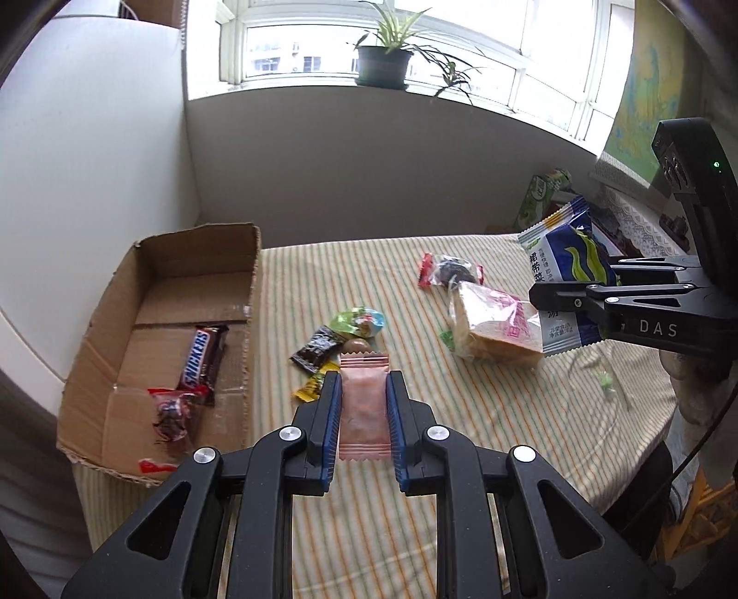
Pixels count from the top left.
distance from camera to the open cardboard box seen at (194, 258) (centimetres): 29.2
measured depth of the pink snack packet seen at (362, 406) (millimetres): 112
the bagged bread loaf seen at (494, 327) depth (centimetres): 24.2
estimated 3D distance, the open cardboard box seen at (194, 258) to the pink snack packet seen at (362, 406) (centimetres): 28.7
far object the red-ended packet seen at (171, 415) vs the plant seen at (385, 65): plant
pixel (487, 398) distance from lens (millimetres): 236
